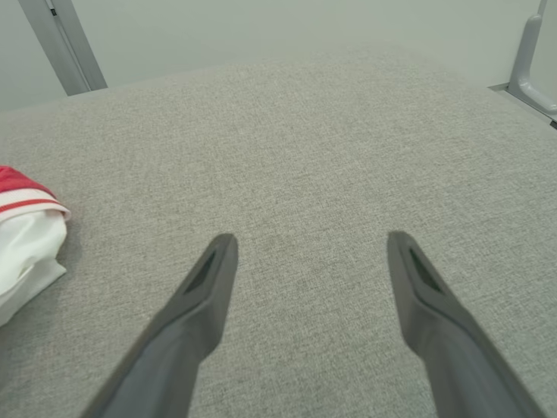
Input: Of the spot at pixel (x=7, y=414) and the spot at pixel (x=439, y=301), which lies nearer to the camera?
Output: The spot at pixel (x=439, y=301)
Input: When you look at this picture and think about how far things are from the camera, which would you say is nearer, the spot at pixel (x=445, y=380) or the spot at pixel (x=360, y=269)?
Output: The spot at pixel (x=445, y=380)
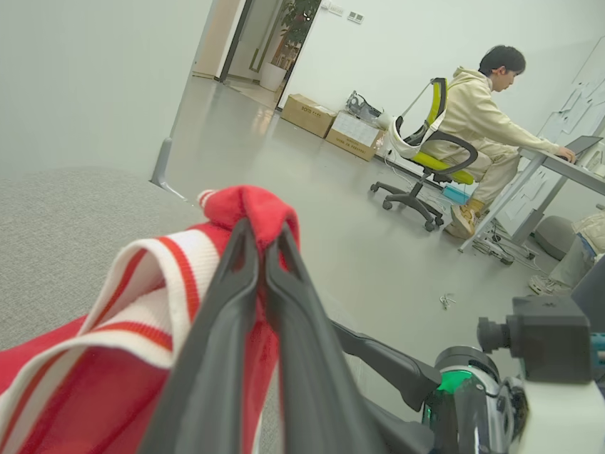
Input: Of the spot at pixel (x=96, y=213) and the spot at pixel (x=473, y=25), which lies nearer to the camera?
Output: The spot at pixel (x=96, y=213)
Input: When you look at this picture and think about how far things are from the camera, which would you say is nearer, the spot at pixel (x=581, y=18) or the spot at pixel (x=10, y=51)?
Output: The spot at pixel (x=10, y=51)
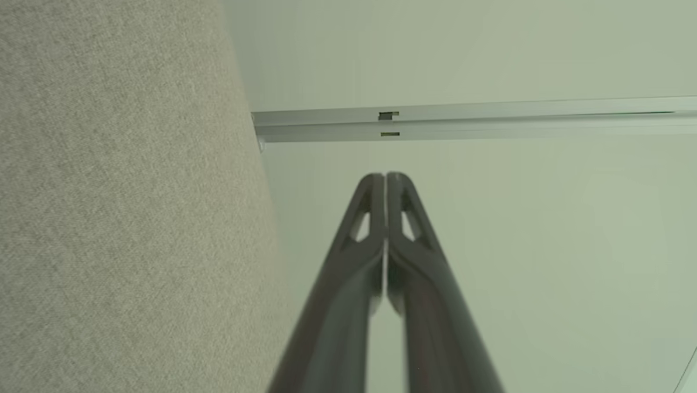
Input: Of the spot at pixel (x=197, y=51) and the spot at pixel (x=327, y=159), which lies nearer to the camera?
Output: The spot at pixel (x=197, y=51)
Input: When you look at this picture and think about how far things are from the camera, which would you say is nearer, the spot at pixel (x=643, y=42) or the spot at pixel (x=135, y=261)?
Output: The spot at pixel (x=135, y=261)
